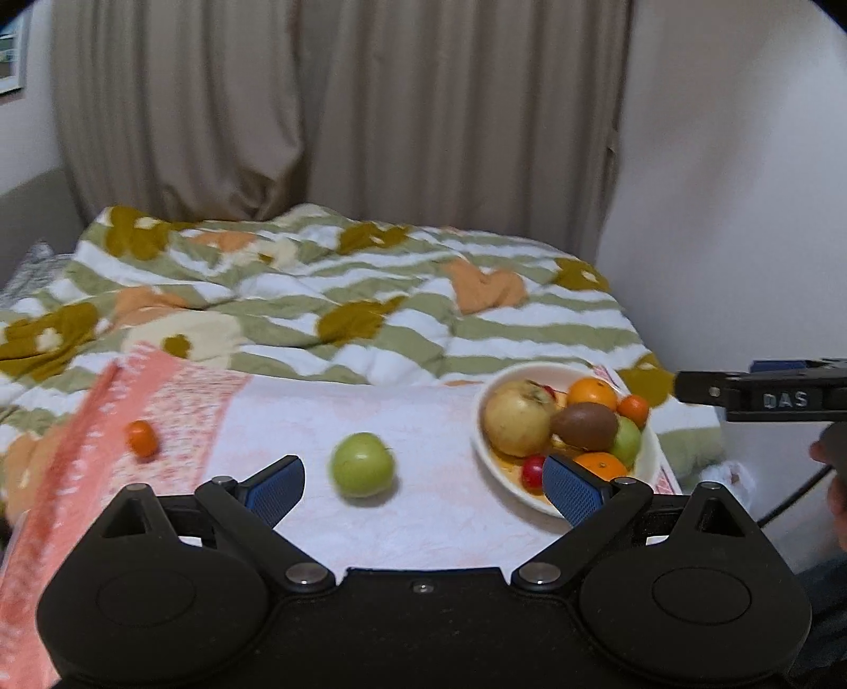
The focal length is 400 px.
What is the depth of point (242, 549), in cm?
6.9
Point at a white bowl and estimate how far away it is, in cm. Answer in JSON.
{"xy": [649, 461], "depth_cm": 34.5}
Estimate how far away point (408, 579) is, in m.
0.062
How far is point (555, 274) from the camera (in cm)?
107.5
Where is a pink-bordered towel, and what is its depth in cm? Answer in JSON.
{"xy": [413, 418], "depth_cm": 40.2}
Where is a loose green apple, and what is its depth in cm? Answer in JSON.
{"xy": [363, 465], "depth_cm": 30.7}
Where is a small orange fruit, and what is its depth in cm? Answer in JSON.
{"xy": [142, 439], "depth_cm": 31.0}
